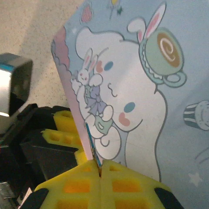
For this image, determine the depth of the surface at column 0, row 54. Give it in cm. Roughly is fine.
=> About 14 cm
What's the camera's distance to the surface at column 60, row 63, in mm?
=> About 157 mm
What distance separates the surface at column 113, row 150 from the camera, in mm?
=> About 110 mm
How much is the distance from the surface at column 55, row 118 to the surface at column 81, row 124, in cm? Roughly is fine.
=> About 6 cm
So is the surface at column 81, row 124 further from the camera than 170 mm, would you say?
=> No
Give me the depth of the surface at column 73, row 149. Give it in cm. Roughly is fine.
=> About 14 cm
